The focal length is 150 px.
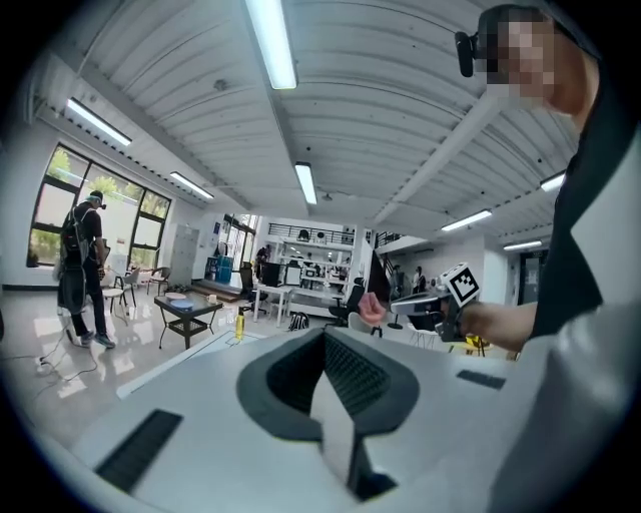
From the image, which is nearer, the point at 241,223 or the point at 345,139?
the point at 345,139

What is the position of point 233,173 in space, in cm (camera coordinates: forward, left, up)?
(262.8, 178.2, 165.7)

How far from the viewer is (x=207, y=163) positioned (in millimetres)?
2232

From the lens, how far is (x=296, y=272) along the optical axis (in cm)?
348.5

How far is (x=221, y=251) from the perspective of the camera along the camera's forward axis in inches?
187.54

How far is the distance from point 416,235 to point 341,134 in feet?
12.95

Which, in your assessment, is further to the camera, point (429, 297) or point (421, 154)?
point (421, 154)

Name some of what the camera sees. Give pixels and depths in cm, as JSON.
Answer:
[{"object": "bottle", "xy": [237, 326], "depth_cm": 79.9}]

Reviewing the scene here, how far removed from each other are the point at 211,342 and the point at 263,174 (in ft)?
9.51

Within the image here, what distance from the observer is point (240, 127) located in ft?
4.85

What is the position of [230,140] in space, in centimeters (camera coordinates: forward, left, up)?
(170.7, 132.0, 167.0)

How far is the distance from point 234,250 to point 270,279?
2.85m

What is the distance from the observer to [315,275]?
388.3 centimetres

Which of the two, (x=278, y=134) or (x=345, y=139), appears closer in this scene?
(x=278, y=134)

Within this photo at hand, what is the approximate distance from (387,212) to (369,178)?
4.179ft

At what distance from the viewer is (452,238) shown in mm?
4084

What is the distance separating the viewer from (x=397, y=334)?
3.12 metres

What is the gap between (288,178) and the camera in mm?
2736
